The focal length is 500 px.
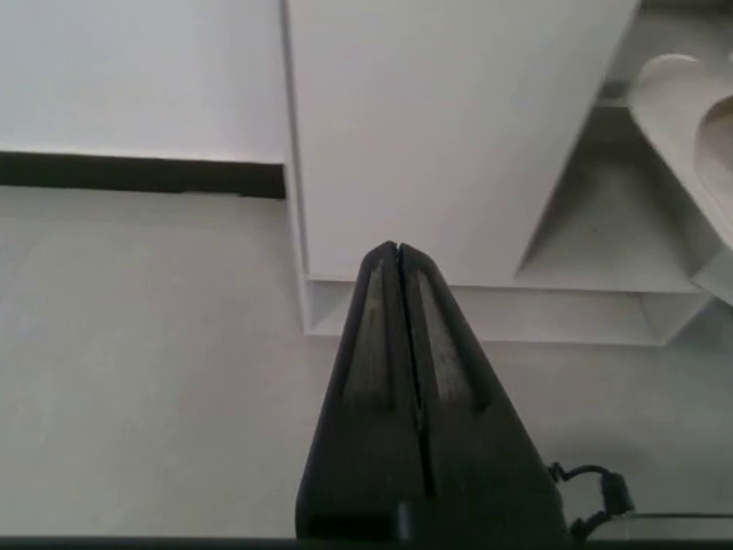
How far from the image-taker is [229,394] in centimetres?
56.1

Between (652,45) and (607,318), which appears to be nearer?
(652,45)

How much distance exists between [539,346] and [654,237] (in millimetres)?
182

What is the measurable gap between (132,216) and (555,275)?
561 millimetres

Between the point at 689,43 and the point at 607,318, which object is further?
the point at 607,318

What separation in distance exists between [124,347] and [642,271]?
23.50 inches

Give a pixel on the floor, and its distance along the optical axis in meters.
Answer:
[100, 352], 0.577 meters

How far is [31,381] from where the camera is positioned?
55.1cm

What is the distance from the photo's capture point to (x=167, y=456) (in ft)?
1.700

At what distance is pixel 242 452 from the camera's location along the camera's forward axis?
1.727ft

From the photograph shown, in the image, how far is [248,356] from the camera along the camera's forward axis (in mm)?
589

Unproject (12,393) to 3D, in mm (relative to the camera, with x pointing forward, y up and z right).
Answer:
(541, -132, -393)

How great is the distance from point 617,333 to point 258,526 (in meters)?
0.478

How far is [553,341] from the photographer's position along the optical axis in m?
0.622

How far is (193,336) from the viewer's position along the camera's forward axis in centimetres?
59.8

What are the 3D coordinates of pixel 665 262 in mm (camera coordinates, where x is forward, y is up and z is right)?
(559, 14, 333)

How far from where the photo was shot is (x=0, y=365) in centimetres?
55.8
